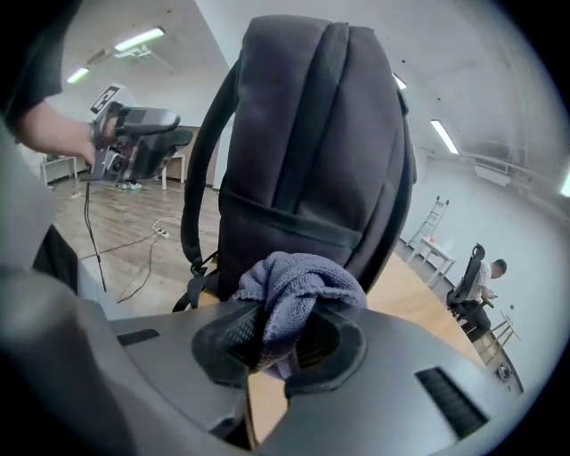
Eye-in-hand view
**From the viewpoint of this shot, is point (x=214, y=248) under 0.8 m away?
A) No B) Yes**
A

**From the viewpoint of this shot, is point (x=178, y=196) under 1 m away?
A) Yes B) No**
B

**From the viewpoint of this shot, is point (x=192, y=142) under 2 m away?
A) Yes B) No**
B

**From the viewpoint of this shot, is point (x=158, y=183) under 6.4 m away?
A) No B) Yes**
B

